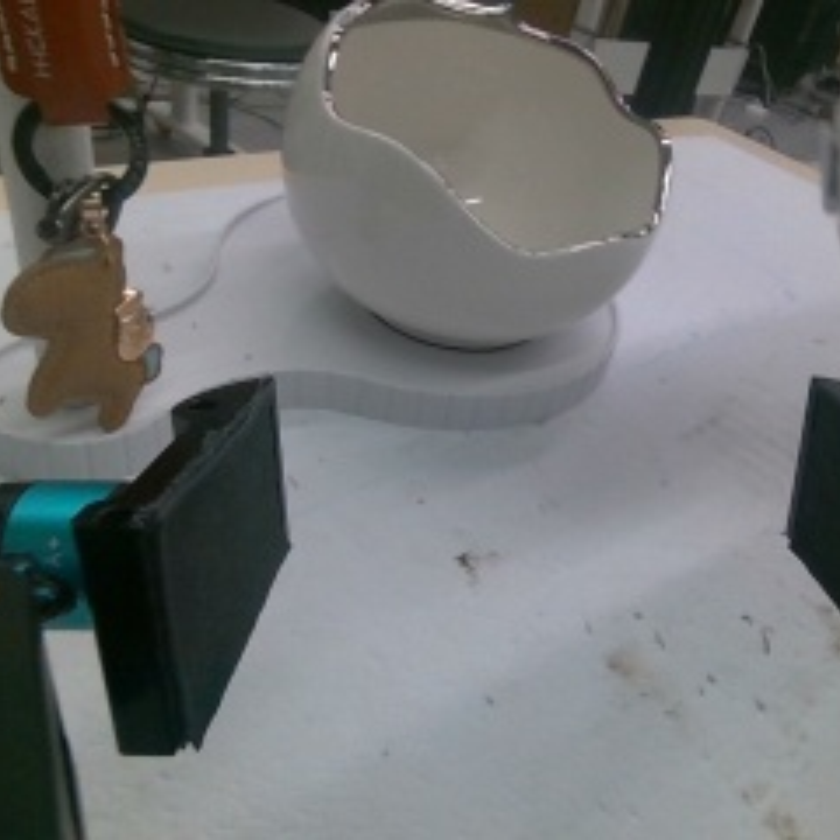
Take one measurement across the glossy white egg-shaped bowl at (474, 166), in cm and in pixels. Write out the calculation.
True size ≈ 12.5 cm
Opposite edges: (297, 84), (635, 268)
Size in the image = √((635 - 297)² + (268 - 84)²) = 385 px
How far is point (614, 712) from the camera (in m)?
0.193
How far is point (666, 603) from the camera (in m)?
0.225
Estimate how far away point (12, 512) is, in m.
0.077
